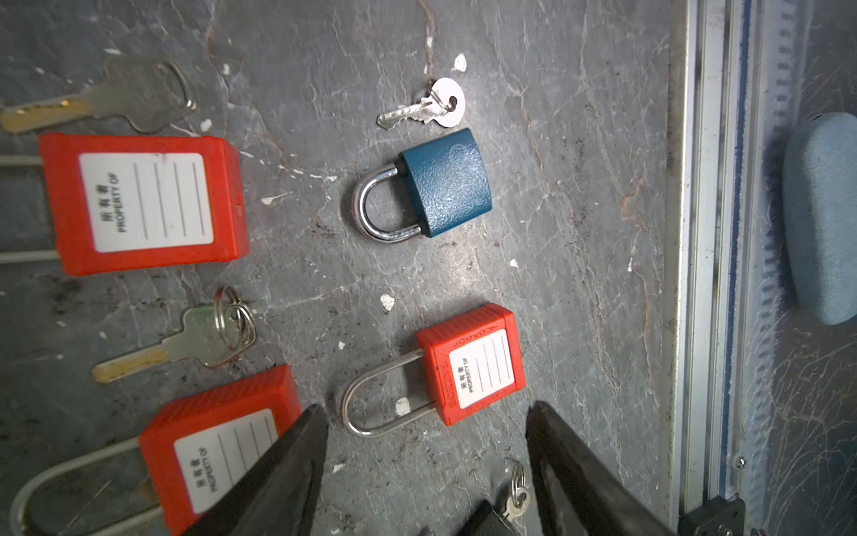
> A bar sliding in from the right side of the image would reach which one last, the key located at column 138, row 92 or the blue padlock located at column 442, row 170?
The key
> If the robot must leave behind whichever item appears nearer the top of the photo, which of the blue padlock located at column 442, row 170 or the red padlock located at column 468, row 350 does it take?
The red padlock
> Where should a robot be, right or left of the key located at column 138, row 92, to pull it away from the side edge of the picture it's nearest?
Right
